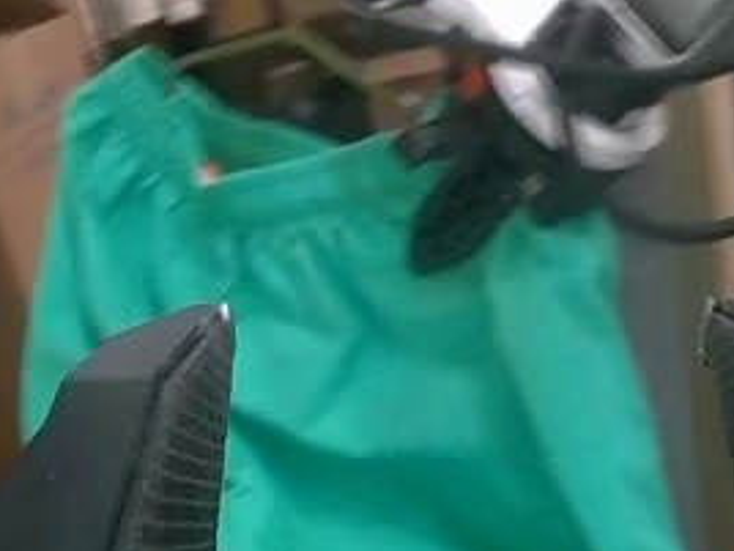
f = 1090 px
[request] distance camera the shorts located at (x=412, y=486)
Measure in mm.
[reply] I'd estimate 418 mm.
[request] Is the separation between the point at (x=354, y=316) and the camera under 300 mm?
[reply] No.
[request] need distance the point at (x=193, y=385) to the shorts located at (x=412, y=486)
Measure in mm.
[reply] Just about 341 mm.
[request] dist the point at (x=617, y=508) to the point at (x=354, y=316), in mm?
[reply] Just about 127 mm.
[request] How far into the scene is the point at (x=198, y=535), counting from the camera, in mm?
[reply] Approximately 87 mm.
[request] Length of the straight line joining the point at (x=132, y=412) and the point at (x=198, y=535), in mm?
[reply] My estimate is 14 mm.
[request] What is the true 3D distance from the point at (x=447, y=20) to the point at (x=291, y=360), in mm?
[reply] 151 mm
